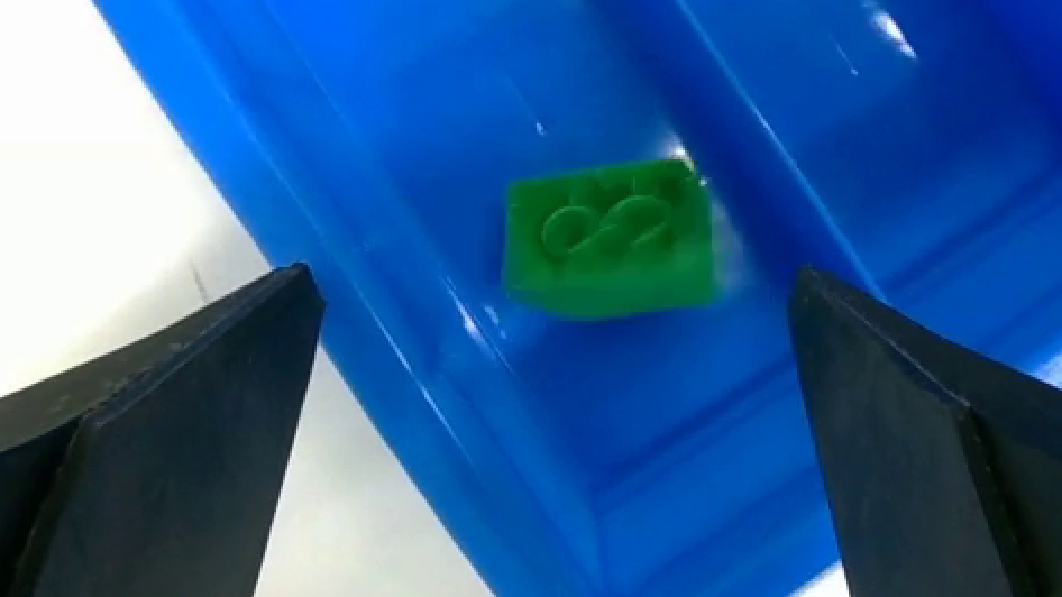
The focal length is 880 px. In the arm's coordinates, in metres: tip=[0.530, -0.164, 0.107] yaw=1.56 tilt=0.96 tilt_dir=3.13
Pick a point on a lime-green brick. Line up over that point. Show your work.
Lime-green brick: pixel (609, 243)
Spot straight below the gripper: (557, 279)
Offset right in the picture ≈ 0.012 m
Offset up in the picture ≈ 0.008 m
Picture right, in the arm's axes = (cos(yaw), sin(yaw)) = (cos(1.56), sin(1.56)) = (0.011, 1.000)
Picture up, in the arm's axes = (-sin(yaw), cos(yaw)) = (-1.000, 0.011)
Move = offset right × picture right + offset up × picture up = 0.012 × (0.011, 1.000) + 0.008 × (-1.000, 0.011) = (-0.008, 0.012) m
Target = tip + move = (0.530, -0.164) + (-0.008, 0.012) = (0.522, -0.152) m
Length of the move = √((-0.008)² + 0.012²) = 0.014 m
Lined up before moving (within 0.02 m)? 0.014 < 0.02, so yes
